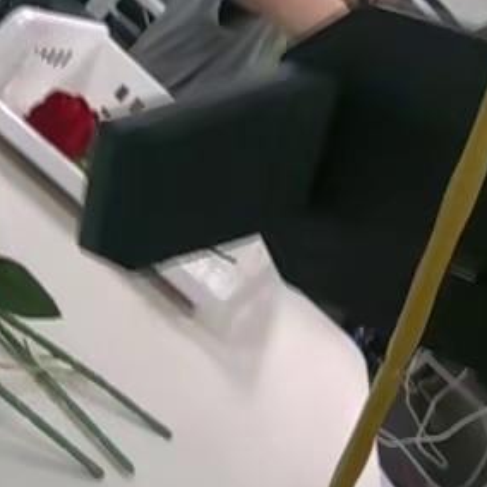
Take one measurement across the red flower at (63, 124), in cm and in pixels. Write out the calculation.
Physical span: about 5.8 cm
Opposite edges: (49, 143), (85, 99)
Span in pixels = sqrt((85 - 49)^2 + (143 - 99)^2) = 57 px
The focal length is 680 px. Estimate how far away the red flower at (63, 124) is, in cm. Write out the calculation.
Depth = focal length * physical span / span in pixels = 680 * 5.8 / 57 = 69.2 cm
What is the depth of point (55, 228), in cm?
62.8
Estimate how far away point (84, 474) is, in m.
0.415
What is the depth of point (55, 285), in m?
0.553
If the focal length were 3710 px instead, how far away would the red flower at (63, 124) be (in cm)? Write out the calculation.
Depth = focal length * physical span / span in pixels = 3710 * 5.8 / 57 = 377.5 cm
